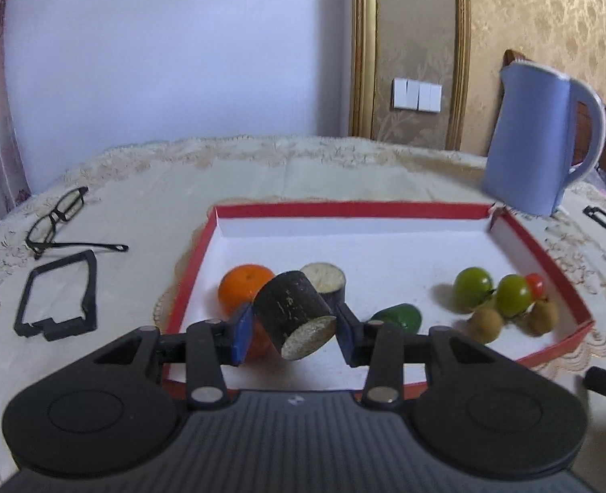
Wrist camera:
Give the depth of the red tray seen at (344, 210) relative to the camera. Use cm. A rough figure will do. Answer in JSON. -> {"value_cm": 29}
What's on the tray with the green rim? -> The rim is red; it holds fruit and vegetables.
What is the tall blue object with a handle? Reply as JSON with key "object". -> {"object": "pitcher"}
Give me the direct distance from the surface at (45, 275) to the dark eggplant chunk seen at (294, 314). Use cm. A rough figure will do. Answer in JSON. -> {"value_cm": 29}
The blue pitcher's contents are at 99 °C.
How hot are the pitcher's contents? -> The pitcher's contents are at 99 °C.
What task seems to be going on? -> The gripper is picking up or placing a dark-skinned chunk of vegetable at the tray.
